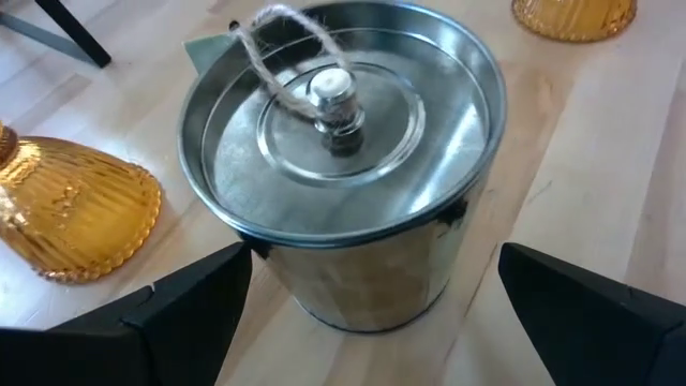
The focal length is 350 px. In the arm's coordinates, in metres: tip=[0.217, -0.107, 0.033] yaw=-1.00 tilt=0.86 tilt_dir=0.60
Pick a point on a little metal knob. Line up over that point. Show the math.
Little metal knob: pixel (332, 97)
Where the gripper would land: (374, 291)
Offset right in the image ≈ -0.011 m
Offset up in the image ≈ 0.022 m
Image right, in the arm's axes = (cos(yaw), sin(yaw)) = (cos(-1.00), sin(-1.00)) = (0.540, -0.841)
Image up, in the arm's axes = (-sin(yaw), cos(yaw)) = (0.841, 0.540)
Move = offset right · image right + offset up · image up = -0.011 · (0.540, -0.841) + 0.022 · (0.841, 0.540) = (0.013, 0.021) m
New position = tip + move = (0.217, -0.107) + (0.013, 0.021) = (0.230, -0.086) m
Distance to move = √(0.013² + 0.021²) = 0.025 m
Already lined up (within 0.02 m)? 0.025 ≥ 0.02, so no
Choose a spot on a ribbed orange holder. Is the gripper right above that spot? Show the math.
Ribbed orange holder: pixel (70, 214)
Where the gripper would land: (374, 291)
Offset right in the image ≈ -0.129 m
Offset up in the image ≈ 0.028 m
Image right, in the arm's axes = (cos(yaw), sin(yaw)) = (cos(-1.00), sin(-1.00)) = (0.540, -0.841)
Image up, in the arm's axes = (-sin(yaw), cos(yaw)) = (0.841, 0.540)
Move = offset right · image right + offset up · image up = -0.129 · (0.540, -0.841) + 0.028 · (0.841, 0.540) = (-0.046, 0.124) m
New position = tip + move = (0.217, -0.107) + (-0.046, 0.124) = (0.171, 0.017) m
Distance to move = √((-0.046)² + 0.124²) = 0.132 m
Lined up (within 0.02 m)? 0.132 ≥ 0.02, so no
